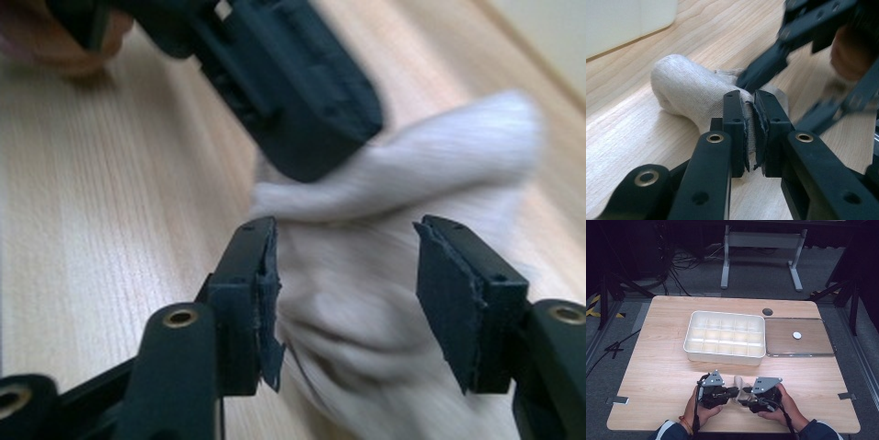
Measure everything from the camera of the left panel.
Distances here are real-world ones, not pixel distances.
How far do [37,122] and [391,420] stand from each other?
18.1 cm

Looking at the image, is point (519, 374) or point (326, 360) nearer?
point (519, 374)

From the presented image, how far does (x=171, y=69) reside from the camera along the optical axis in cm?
19.0

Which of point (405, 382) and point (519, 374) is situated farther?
point (405, 382)

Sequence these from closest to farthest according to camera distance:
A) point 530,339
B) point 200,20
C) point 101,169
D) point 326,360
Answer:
point 530,339, point 200,20, point 326,360, point 101,169

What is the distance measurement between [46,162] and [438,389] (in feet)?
0.539

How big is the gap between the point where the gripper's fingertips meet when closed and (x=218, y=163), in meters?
0.071

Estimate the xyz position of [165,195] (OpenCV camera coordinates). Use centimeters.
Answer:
(-4.8, -0.9, 15.3)

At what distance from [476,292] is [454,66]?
15.1 cm

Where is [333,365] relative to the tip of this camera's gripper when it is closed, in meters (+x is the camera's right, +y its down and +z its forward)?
(-0.004, 0.033, -0.004)

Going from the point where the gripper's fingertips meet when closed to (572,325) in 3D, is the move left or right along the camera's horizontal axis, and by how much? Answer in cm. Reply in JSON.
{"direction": "right", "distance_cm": 2.7}

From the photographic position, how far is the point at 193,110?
17.5cm

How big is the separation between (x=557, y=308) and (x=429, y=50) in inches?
6.36

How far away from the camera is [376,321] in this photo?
9.6 cm

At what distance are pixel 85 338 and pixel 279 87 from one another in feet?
0.326

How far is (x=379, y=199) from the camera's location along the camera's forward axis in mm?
92

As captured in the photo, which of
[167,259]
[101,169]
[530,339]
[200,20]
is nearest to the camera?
[530,339]

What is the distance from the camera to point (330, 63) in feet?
0.302

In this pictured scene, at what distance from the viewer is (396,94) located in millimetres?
175

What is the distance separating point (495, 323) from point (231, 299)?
4.4 centimetres

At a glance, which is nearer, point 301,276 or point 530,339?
point 530,339

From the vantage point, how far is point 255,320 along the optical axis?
0.068 m

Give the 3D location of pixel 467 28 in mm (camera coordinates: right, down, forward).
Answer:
(89, -97, 196)

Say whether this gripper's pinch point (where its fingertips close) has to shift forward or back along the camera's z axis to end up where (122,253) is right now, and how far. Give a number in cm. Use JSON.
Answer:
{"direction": "forward", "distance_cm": 3.0}

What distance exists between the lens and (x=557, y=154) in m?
0.153

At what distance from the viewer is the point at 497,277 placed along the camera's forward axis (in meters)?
0.065

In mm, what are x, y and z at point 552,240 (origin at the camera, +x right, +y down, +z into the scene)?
(91, 7, 135)
